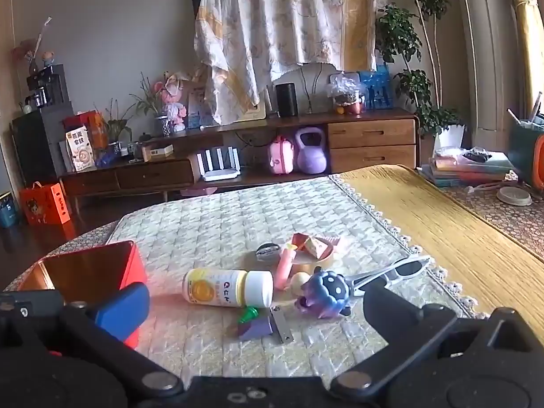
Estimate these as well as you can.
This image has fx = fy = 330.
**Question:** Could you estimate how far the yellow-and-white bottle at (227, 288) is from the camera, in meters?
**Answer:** approx. 0.367m

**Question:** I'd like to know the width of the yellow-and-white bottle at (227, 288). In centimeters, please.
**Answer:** approx. 4.4cm

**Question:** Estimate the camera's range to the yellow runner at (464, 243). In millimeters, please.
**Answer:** approx. 425mm

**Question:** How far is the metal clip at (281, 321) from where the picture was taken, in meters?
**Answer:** approx. 0.342m

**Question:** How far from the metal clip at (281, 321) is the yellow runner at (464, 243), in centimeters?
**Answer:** approx. 30.5cm

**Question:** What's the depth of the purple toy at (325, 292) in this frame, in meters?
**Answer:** approx. 0.326m

